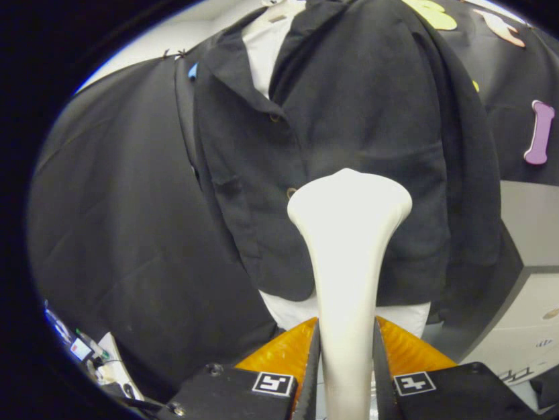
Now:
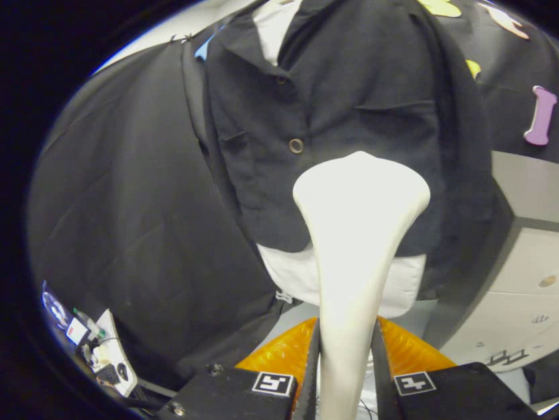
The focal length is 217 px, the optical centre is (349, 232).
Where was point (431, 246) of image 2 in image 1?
[438, 292]
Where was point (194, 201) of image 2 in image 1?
[191, 233]
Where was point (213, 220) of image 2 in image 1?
[211, 252]
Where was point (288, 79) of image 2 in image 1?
[282, 117]
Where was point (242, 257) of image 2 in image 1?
[242, 290]
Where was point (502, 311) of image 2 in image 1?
[507, 342]
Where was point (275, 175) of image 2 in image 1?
[273, 224]
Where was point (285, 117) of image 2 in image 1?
[280, 161]
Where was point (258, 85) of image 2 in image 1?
[250, 123]
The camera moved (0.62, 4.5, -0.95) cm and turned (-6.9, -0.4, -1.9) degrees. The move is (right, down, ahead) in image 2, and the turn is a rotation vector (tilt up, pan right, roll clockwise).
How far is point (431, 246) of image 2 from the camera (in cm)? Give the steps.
In image 1: (438, 292)
Lens distortion: too large to triangulate
Depth ≈ 28.4 cm
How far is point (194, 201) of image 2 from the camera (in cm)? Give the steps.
In image 1: (191, 233)
Lens distortion: too large to triangulate
Depth ≈ 75.4 cm
